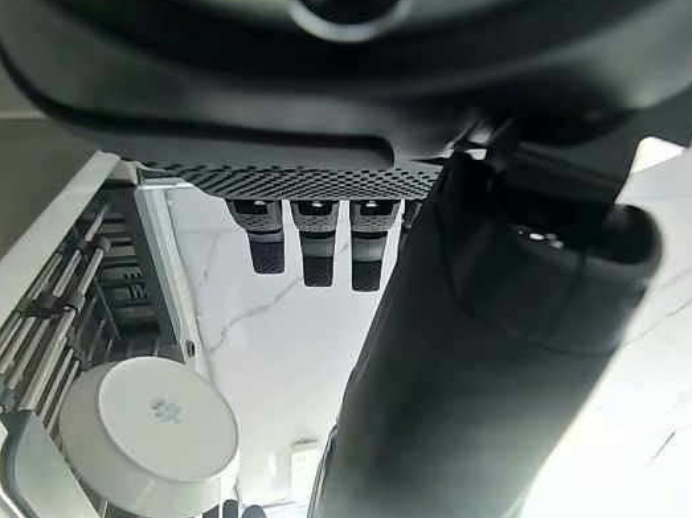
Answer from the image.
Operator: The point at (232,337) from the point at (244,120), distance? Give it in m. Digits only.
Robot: 0.707
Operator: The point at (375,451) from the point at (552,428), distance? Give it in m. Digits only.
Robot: 0.029
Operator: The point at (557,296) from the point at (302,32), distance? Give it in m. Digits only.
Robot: 0.045
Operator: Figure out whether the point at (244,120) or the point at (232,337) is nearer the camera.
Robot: point at (244,120)
